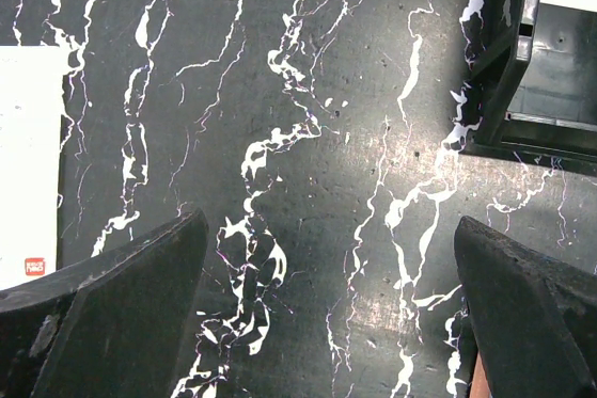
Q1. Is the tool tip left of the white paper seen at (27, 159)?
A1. no

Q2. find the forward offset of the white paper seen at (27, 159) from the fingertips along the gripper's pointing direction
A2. roughly 115 mm

